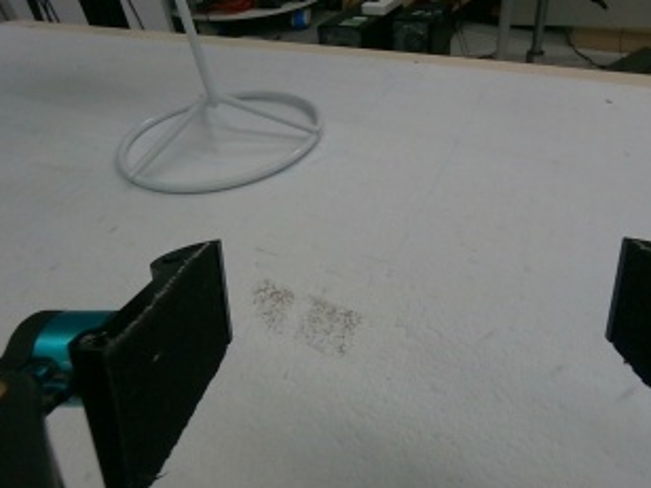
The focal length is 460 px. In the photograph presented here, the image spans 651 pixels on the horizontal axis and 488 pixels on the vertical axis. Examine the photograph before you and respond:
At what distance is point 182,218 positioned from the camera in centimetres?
26.0

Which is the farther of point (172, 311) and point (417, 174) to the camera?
point (417, 174)

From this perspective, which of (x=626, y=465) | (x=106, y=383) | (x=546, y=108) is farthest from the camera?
(x=546, y=108)

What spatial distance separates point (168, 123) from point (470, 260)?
0.253 meters

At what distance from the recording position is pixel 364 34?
1.521 meters

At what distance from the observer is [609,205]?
0.226 metres

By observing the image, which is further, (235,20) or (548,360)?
(235,20)

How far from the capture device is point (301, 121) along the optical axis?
1.097ft

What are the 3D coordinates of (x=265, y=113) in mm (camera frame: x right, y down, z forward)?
(-42, -93, 332)

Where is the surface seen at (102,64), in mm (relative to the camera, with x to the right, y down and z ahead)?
(-224, -182, 486)

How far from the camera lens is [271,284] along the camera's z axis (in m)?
0.212

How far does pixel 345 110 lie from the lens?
0.347 metres

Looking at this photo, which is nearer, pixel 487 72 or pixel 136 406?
pixel 136 406

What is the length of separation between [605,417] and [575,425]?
0.011 metres

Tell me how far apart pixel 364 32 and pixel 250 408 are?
1.558 metres

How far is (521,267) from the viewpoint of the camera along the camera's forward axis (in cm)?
20.0

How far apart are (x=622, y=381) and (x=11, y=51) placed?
2.181 ft

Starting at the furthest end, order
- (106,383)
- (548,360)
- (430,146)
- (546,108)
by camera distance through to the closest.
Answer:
(546,108) → (430,146) → (548,360) → (106,383)

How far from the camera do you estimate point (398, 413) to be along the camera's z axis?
0.156m

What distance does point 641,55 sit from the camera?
171.7 centimetres

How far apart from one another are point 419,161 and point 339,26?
4.615 ft

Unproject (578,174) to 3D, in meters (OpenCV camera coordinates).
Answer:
(0.144, -0.040, 0.249)

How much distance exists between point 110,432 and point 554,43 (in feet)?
7.922
